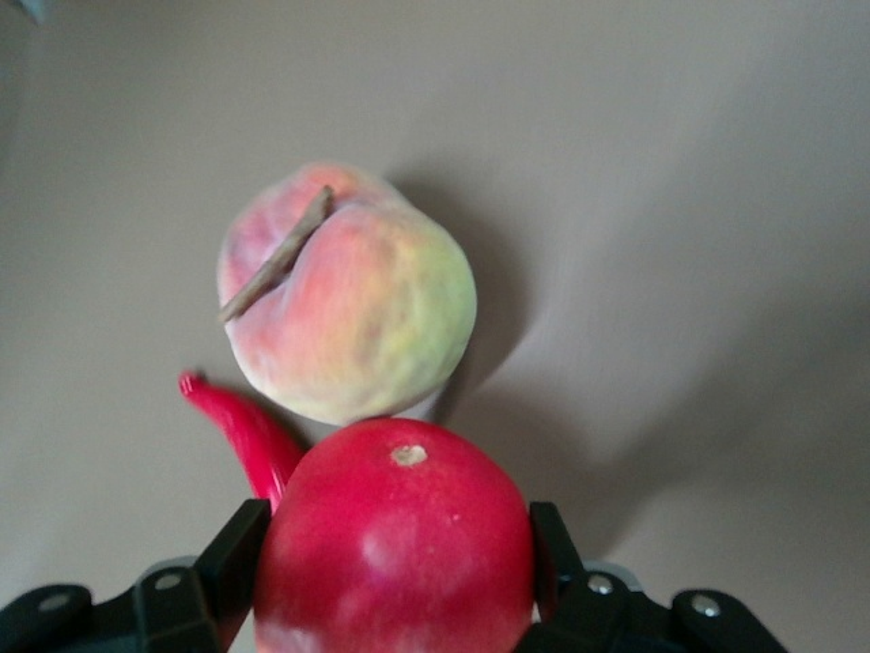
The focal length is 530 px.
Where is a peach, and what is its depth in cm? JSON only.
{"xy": [360, 329], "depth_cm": 14.5}
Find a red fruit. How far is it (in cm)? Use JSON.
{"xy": [397, 550], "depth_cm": 11.6}
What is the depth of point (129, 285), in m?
0.261
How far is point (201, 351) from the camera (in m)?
0.245
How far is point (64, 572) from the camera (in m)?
0.287
